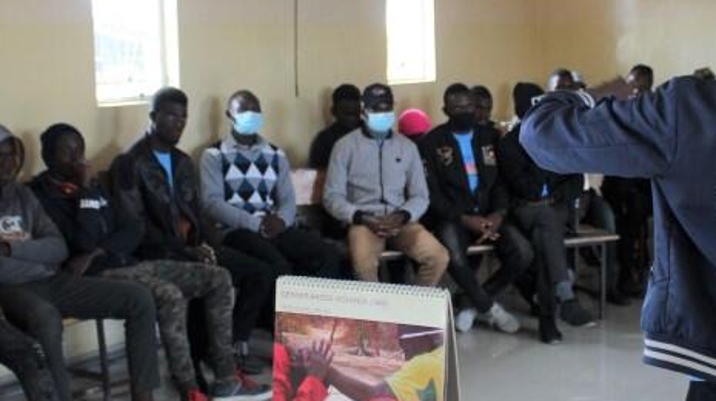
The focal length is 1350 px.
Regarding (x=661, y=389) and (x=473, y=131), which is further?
(x=473, y=131)

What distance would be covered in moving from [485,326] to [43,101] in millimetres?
2592

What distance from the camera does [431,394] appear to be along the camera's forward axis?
1807 millimetres

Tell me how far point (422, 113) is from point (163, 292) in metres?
3.28

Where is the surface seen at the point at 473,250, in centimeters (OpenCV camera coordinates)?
(62, 27, 721)

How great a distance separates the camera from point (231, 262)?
6132 millimetres

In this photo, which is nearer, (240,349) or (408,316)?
(408,316)

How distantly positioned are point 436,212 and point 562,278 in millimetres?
750

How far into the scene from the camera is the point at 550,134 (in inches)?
83.0

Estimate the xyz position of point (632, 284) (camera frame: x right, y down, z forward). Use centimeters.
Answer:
(162, 50, 792)

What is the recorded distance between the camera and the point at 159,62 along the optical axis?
6771 mm

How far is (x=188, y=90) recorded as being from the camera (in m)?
6.79

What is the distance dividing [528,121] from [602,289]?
209 inches

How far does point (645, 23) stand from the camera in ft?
31.2

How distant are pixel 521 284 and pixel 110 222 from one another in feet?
8.63

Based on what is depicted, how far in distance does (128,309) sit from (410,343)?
3662 millimetres

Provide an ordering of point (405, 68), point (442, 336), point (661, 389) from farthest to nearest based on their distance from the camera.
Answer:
point (405, 68)
point (661, 389)
point (442, 336)

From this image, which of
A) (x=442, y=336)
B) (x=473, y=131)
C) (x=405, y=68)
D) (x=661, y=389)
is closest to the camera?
(x=442, y=336)

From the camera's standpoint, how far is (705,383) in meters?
2.10

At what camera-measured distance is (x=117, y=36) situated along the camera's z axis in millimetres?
6602

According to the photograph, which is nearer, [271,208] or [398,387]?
[398,387]

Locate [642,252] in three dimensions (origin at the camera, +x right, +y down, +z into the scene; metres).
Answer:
(1.75, 0.32, 8.23)

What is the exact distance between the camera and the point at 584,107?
83.7 inches
